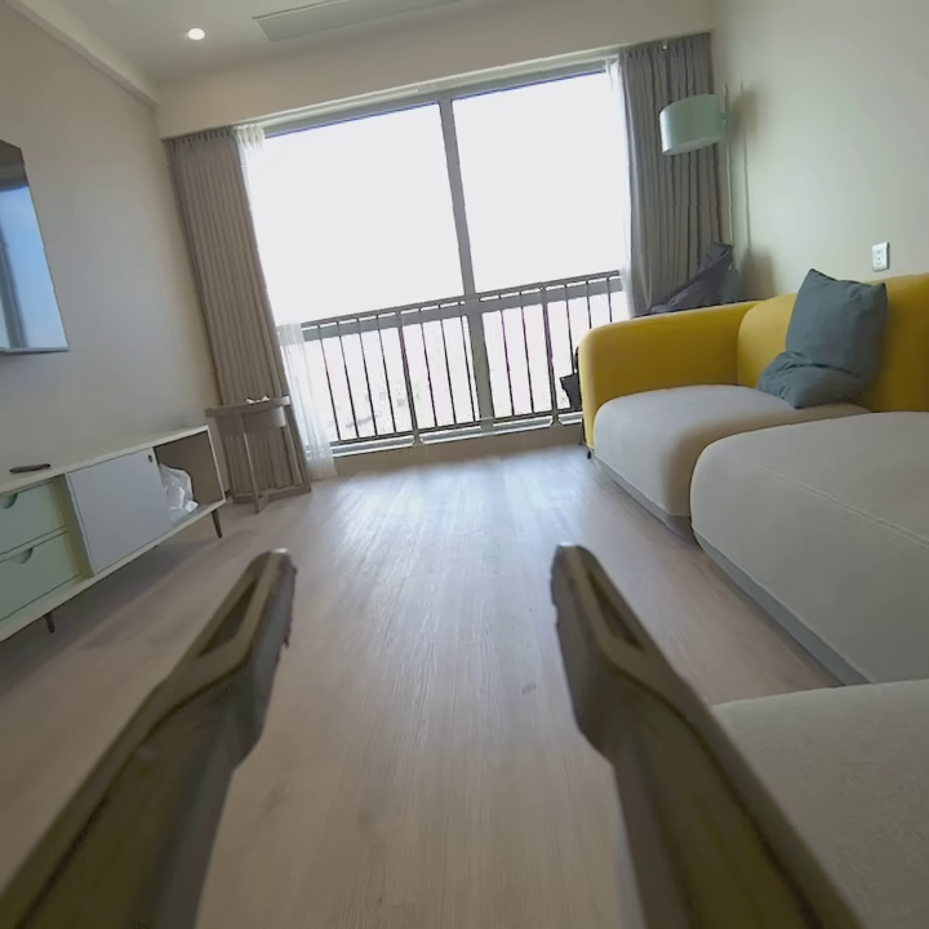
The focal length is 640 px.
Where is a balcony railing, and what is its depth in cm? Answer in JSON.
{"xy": [444, 365], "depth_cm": 386.5}
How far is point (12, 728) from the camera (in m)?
1.377
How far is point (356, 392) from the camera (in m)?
3.913
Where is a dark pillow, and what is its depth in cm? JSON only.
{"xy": [822, 372], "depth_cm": 168.0}
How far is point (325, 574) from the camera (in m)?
2.051
